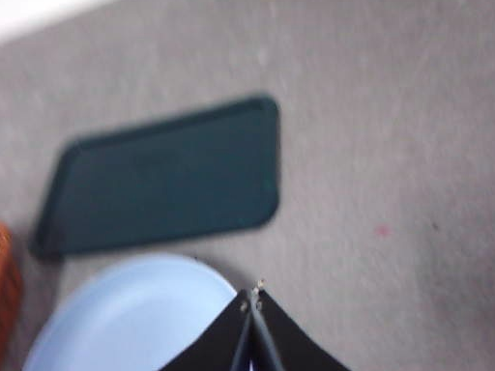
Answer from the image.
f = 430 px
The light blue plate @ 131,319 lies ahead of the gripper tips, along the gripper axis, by 0.208m.
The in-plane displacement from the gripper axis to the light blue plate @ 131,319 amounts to 0.104m left and 0.149m down.
